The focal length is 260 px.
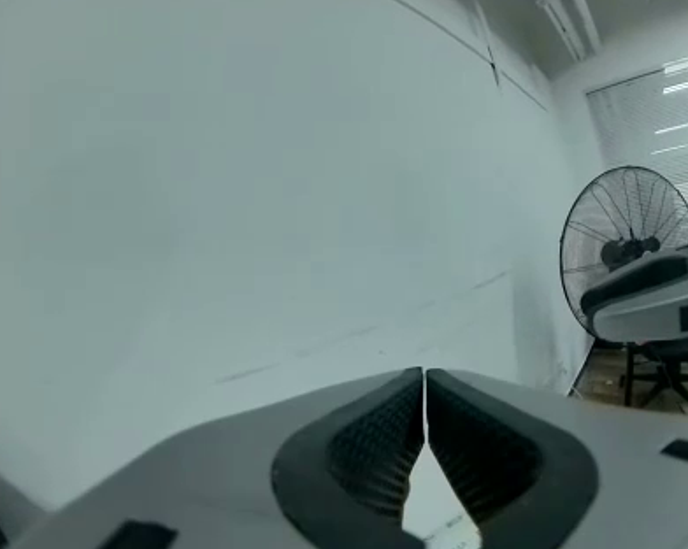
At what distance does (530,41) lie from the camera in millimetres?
1523

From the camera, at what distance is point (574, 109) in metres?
1.505

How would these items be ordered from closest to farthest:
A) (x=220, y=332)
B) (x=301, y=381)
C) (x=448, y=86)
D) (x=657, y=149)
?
(x=220, y=332)
(x=301, y=381)
(x=448, y=86)
(x=657, y=149)

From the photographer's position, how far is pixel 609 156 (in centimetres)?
139.0

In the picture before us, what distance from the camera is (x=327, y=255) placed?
589 millimetres

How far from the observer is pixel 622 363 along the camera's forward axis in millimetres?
1353

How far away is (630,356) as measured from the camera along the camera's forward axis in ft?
2.571

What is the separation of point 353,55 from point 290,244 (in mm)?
571

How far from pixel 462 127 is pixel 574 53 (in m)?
2.124

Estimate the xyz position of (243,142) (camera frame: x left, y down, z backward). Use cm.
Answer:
(21.3, -25.2, -49.9)

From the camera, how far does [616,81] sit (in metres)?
1.104

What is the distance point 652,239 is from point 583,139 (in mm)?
1632

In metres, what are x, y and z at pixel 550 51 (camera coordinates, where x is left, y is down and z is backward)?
(-1.913, -2.227, -1.517)

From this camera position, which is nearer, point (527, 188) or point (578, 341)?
point (527, 188)

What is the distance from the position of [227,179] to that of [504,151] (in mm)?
1181

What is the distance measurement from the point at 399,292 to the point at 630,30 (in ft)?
10.138

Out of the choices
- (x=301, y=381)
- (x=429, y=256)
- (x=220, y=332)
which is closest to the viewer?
(x=220, y=332)

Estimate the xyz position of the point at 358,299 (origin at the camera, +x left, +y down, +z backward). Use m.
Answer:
(-0.033, 0.057, -0.622)

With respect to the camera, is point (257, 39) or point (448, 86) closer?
point (257, 39)

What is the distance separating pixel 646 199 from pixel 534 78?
161.7cm

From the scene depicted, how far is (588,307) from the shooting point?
145 mm

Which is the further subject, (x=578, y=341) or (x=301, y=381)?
(x=578, y=341)

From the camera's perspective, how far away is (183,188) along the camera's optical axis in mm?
453
